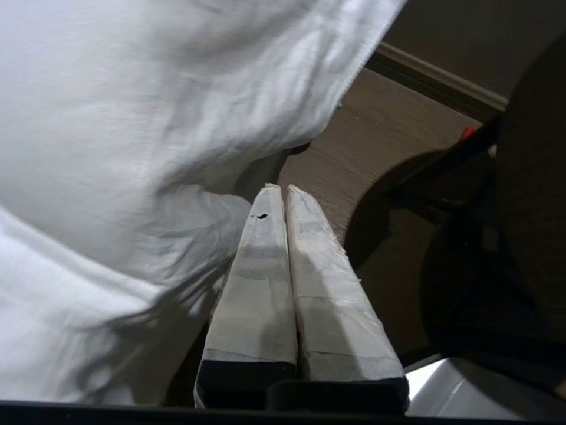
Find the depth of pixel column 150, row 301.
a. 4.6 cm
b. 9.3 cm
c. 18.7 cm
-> c.
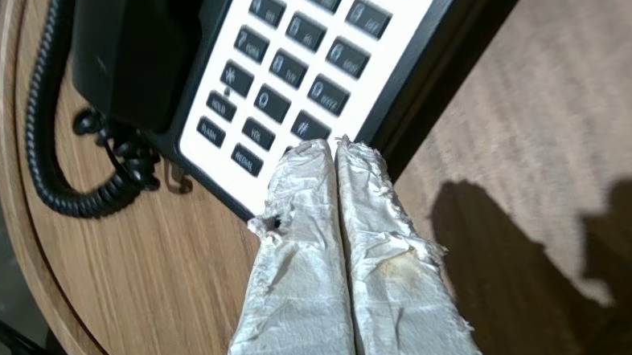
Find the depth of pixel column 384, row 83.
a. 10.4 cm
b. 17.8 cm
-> b.
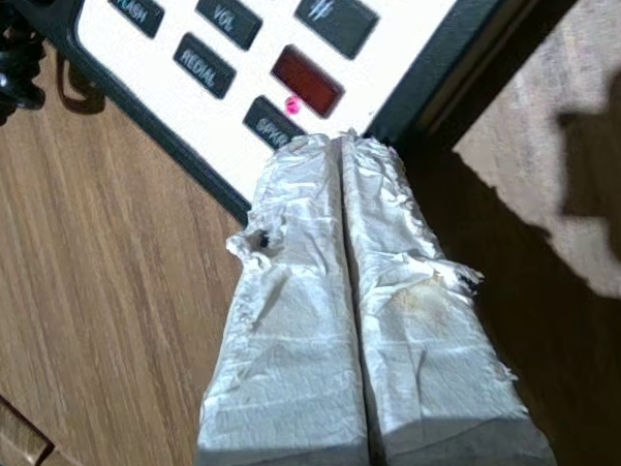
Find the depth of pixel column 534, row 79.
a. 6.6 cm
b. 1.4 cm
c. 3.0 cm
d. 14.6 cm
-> d.
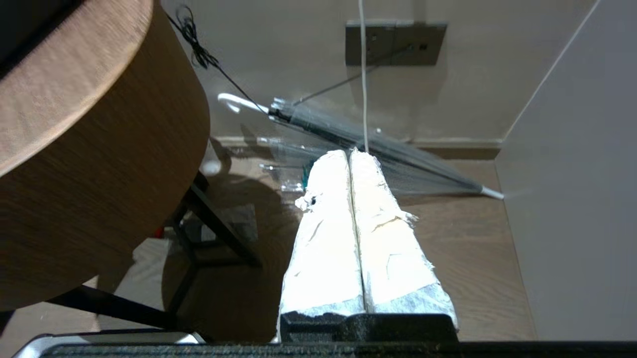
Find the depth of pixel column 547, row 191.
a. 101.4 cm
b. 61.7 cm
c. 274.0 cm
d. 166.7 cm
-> b.
